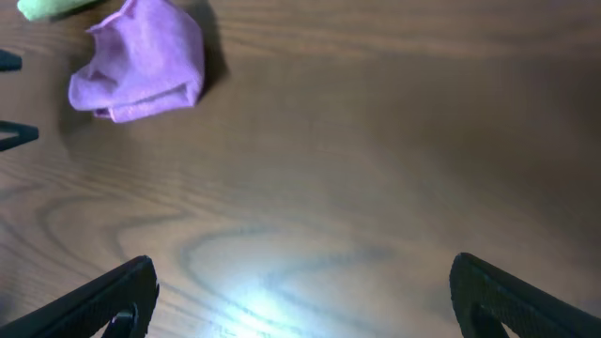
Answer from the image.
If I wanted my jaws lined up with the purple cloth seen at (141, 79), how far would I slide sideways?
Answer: 166 mm to the left
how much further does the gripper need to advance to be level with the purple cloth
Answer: 255 mm
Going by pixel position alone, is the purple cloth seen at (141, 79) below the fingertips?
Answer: no
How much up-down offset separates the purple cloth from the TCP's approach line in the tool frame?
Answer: 24 mm up
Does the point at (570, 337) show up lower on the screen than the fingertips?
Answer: yes
